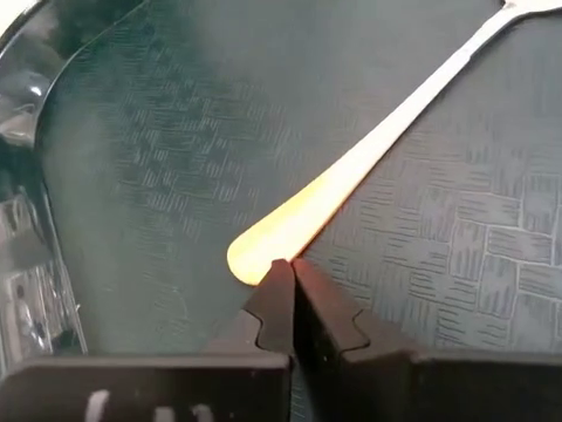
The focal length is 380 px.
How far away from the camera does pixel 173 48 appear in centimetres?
15.6

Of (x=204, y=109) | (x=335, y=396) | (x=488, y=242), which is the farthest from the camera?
(x=204, y=109)

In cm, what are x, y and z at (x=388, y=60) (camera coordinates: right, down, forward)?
(3.4, -4.9, 12.5)

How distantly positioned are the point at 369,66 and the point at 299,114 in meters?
0.027

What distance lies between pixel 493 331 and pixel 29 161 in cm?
18.5

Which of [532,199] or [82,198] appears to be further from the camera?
[82,198]

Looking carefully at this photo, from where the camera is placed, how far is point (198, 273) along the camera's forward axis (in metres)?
0.119

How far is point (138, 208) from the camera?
13.4cm

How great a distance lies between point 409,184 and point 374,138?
0.058ft

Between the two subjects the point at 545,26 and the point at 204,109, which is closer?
the point at 545,26

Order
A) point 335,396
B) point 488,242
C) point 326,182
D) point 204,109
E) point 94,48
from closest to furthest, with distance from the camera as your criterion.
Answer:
point 335,396 < point 488,242 < point 326,182 < point 204,109 < point 94,48

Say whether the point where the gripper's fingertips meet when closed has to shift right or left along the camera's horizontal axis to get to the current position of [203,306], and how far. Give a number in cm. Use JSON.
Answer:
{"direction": "left", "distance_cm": 2.6}

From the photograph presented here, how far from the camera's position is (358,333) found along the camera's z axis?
0.065 meters

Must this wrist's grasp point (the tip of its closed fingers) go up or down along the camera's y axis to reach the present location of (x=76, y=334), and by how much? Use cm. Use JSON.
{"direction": "down", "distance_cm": 2.5}

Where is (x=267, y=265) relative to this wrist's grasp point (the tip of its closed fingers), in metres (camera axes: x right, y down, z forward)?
(-0.006, -0.003, 0.005)

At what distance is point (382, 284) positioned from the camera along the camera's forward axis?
10.0 centimetres

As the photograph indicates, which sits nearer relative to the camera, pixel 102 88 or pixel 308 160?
pixel 308 160

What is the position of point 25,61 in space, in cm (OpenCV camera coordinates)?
(-12.0, -7.0, 16.6)

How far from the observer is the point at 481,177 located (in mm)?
105

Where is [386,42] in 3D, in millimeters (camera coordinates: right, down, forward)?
(35, -55, 128)

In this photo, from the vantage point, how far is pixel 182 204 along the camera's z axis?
0.129 m

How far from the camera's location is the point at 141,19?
0.168 m

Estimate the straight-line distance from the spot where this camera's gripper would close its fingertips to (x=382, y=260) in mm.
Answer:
27

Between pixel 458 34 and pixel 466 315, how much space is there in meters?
0.085

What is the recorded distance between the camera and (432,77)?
0.118 metres

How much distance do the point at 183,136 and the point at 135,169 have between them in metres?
0.023

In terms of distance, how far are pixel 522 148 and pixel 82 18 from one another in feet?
0.612
